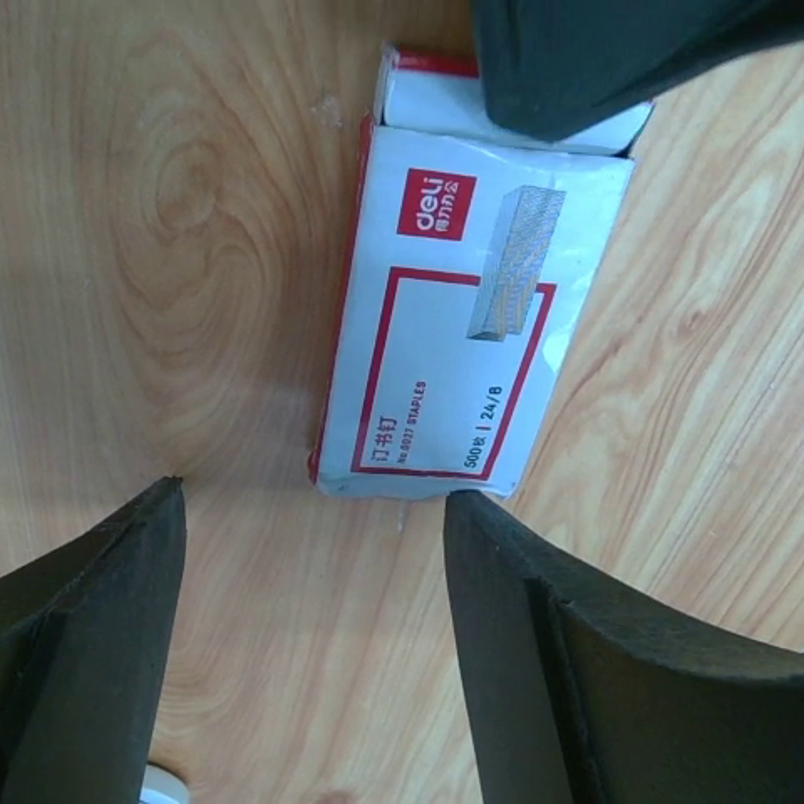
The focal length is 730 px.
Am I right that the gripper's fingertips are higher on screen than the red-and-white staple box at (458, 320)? no
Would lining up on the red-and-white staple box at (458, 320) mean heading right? yes
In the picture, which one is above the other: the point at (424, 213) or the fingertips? the point at (424, 213)
